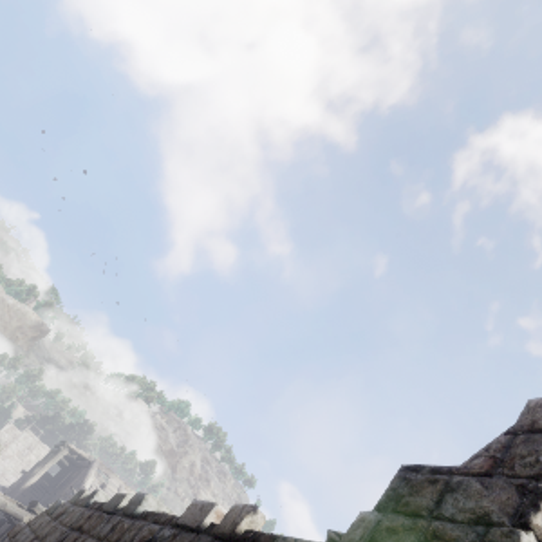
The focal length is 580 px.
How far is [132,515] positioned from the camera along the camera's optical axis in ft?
25.6

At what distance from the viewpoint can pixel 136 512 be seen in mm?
7787

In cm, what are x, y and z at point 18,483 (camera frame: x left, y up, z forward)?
(1737, -1515, 4046)

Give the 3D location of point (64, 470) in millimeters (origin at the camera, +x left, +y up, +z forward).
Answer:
(15567, -15593, 44056)

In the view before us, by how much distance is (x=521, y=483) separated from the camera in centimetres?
315

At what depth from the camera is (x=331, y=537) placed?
456 cm

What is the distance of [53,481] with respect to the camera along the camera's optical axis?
1712 inches

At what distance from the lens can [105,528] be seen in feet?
27.3

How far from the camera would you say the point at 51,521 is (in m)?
11.0

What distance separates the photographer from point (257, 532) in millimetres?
5294

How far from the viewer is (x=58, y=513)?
11.1m
